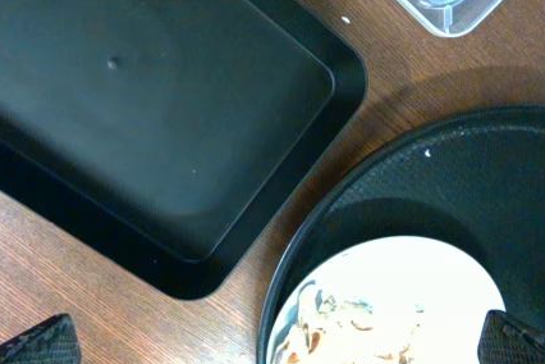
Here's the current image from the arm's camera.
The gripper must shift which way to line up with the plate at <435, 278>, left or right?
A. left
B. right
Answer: B.
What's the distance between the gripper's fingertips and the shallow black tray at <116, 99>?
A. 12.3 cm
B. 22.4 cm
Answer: B.
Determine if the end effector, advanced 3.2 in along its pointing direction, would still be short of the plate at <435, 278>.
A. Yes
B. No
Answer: A.
